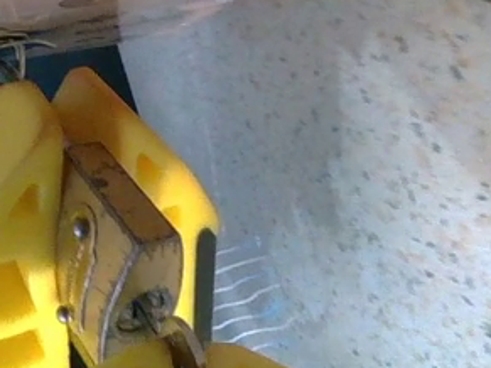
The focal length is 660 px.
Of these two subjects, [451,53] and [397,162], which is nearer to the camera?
[451,53]

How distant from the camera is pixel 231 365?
0.085 metres

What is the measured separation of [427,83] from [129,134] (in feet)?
0.191

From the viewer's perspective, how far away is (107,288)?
0.312 feet

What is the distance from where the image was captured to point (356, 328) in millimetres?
215

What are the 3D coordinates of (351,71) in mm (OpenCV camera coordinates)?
(25, -27, 157)

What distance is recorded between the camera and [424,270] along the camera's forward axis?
0.156 metres

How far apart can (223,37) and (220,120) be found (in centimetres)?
5.9

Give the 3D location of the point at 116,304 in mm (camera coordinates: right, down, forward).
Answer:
(-19, 17, 95)

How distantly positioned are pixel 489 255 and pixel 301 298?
0.144 meters

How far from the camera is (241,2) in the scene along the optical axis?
0.218 metres

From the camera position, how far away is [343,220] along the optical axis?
19.5 cm

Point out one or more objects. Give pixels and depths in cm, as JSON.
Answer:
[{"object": "tiny brass-yellow padlock", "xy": [118, 252], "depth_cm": 9.3}, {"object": "small dark key", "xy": [181, 358], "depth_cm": 8.7}]

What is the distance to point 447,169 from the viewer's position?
0.132 metres

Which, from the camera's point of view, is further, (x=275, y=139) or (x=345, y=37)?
(x=275, y=139)

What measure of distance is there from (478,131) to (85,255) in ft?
0.230

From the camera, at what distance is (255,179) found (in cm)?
27.9

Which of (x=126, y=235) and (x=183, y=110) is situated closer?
(x=126, y=235)
